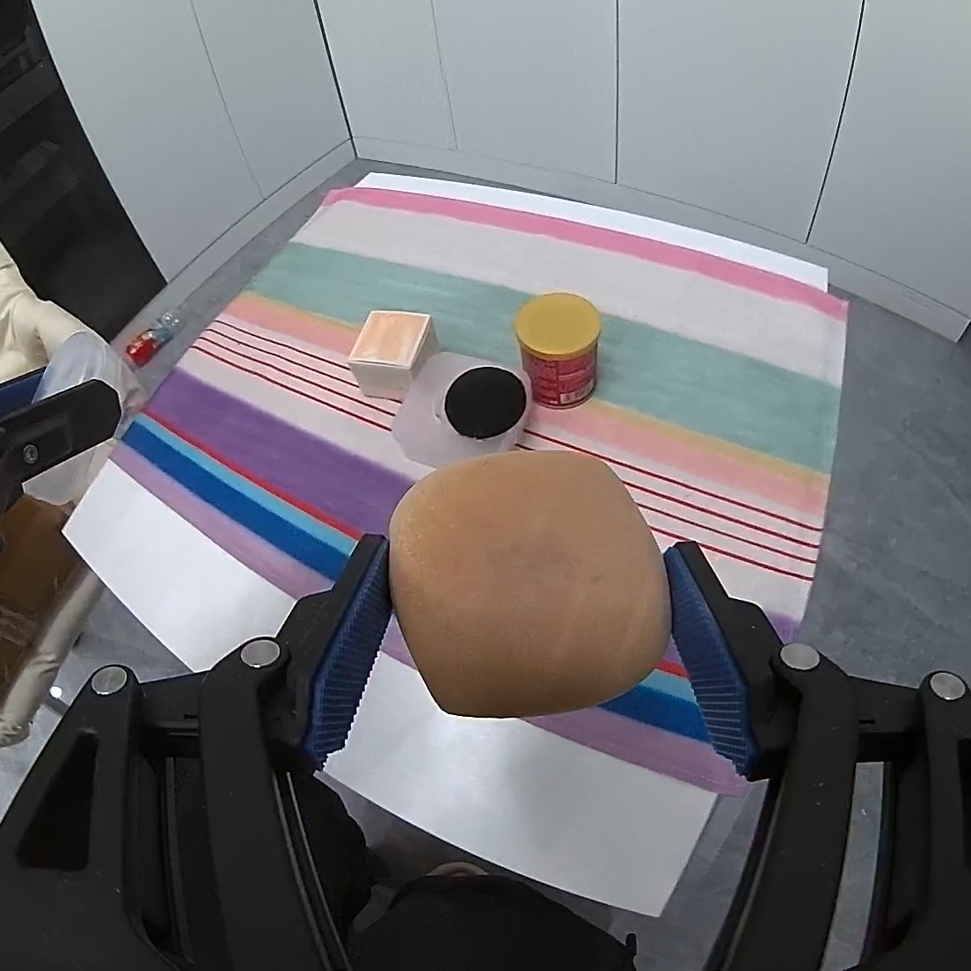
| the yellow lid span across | 5.6 centimeters. |
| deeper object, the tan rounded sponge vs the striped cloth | The striped cloth. |
